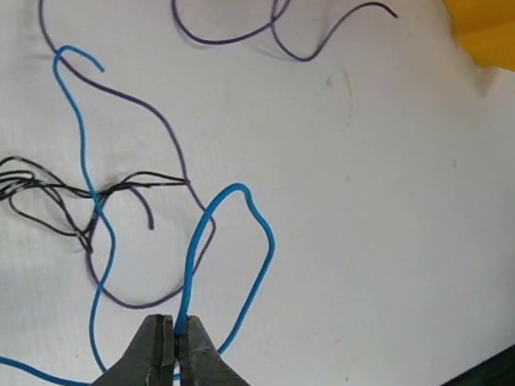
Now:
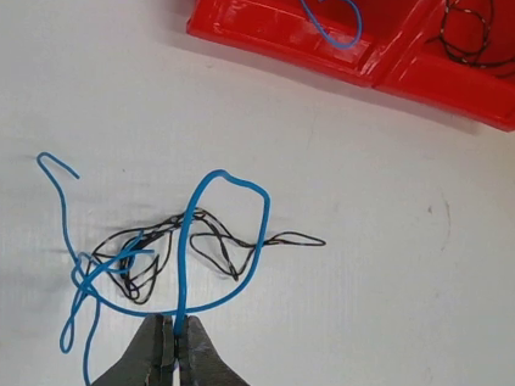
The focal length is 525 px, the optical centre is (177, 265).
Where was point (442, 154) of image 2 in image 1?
[331, 12]
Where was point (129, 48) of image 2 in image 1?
out of view
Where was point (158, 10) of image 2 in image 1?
out of view
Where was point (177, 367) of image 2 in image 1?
on the gripper
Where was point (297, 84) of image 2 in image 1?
out of view
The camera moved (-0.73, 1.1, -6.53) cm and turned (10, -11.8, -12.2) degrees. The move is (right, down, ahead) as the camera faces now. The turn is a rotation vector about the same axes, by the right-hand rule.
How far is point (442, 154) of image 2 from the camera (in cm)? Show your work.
Same point in image 1: (331, 12)
Lens distortion: small
Corrected for the turn = (331, 12) rotated by (-10, 11.8, 12.2) degrees = (487, 149)
Parallax in x = 487 - 442 = 45 px
Pixels from centre = 487 - 177 = 310 px
Depth = (focal length * move right - pixels from centre * move ahead) / parallax = (525 * (-0.73) - 310 * (-6.53)) / 45 = (-383.25 - (-2024.3)) / 45 = 1641.05 / 45 = 36.5 cm
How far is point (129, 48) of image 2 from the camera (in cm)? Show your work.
Same point in image 1: out of view, so can't triangulate
Estimated depth ≈ 30.1 cm
